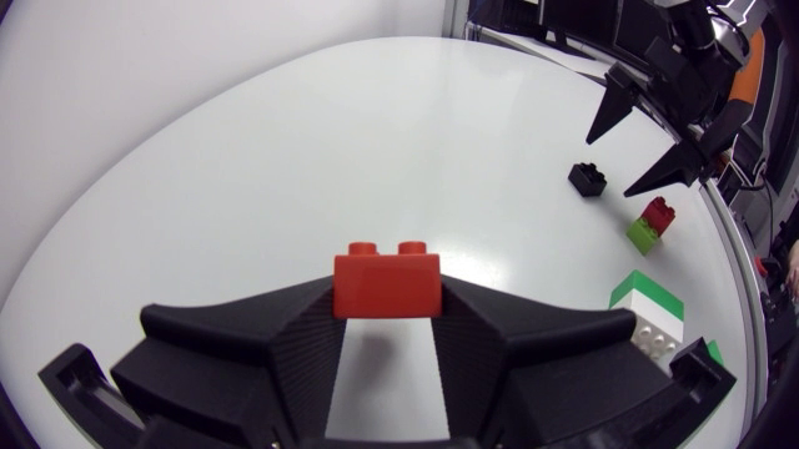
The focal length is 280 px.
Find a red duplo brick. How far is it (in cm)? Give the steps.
Pixel: (387, 282)
Endpoints: (332, 280), (441, 280)
Apparent span = 441 - 332 = 109 px
Real span: about 3.4 cm
Depth = focal length * real span / apparent span = 280 * 3.4 / 109 = 8.7 cm
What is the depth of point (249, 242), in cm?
18.7
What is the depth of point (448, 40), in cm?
72.9
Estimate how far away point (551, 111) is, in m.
0.393
